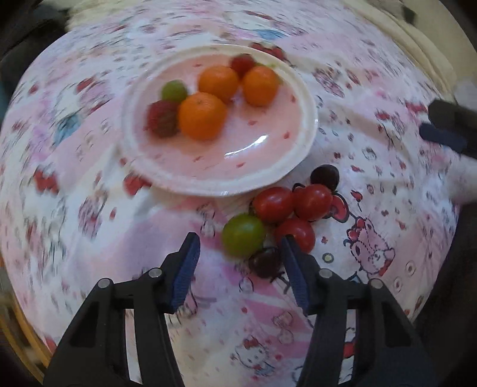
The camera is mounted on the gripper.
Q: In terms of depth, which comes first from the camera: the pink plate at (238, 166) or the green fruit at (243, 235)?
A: The green fruit.
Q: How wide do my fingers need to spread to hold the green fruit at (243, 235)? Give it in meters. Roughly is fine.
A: 0.03 m.
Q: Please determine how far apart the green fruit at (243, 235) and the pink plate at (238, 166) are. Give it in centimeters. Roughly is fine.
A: 6 cm.
